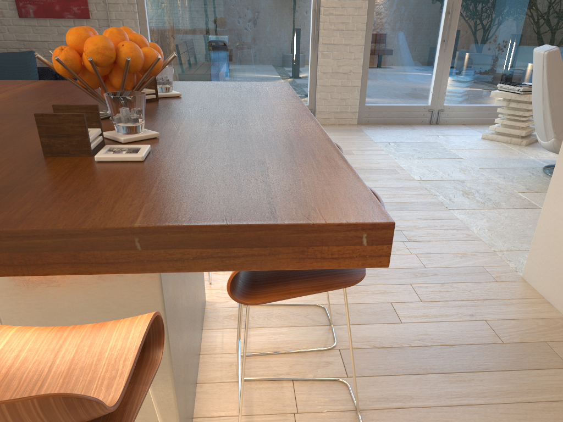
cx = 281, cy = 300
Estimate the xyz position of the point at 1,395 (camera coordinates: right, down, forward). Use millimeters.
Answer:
(-435, 149, 744)

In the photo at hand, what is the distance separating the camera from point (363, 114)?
19.7ft

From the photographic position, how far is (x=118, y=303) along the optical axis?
1090mm

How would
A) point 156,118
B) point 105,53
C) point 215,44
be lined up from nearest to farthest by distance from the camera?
point 105,53 → point 156,118 → point 215,44

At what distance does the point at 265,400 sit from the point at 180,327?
1.62 feet

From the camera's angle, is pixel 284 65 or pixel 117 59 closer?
pixel 117 59

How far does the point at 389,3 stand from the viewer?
5.48m

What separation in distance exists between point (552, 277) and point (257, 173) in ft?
6.33

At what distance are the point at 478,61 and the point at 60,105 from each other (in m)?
6.17

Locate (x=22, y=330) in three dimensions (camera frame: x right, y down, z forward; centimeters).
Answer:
(-48, 6, 90)

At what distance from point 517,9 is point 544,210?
15.3 feet

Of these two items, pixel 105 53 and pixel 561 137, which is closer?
pixel 105 53

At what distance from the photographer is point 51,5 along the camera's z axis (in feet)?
16.8

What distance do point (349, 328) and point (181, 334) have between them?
0.50m

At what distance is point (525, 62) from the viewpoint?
5.92 meters

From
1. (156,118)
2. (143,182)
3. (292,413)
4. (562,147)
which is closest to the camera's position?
(143,182)

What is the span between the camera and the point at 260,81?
19.0 feet

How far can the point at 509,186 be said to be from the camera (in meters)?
3.90

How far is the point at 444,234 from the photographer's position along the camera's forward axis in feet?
9.90

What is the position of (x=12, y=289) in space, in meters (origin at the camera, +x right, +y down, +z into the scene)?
(-0.59, -0.02, 1.05)

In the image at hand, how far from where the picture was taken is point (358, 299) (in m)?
2.30

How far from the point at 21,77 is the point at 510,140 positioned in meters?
5.22

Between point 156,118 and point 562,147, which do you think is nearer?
point 156,118
